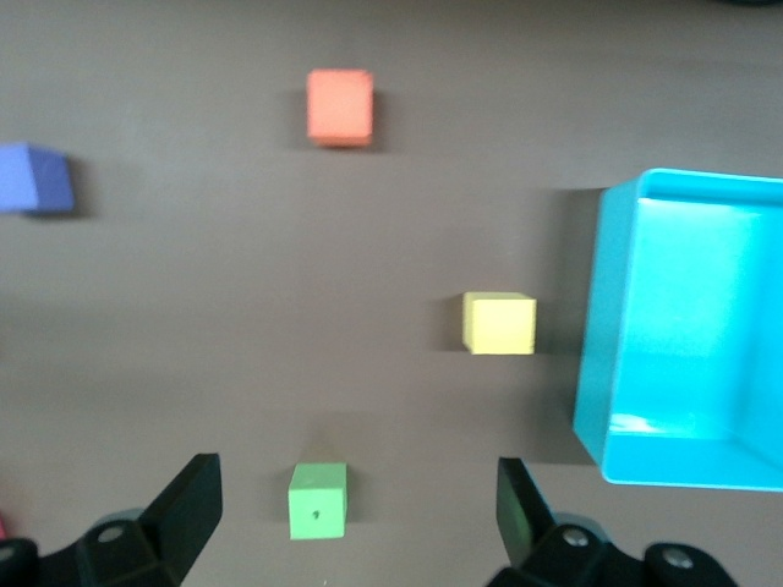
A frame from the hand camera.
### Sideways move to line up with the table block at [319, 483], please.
Left 0.071 metres.

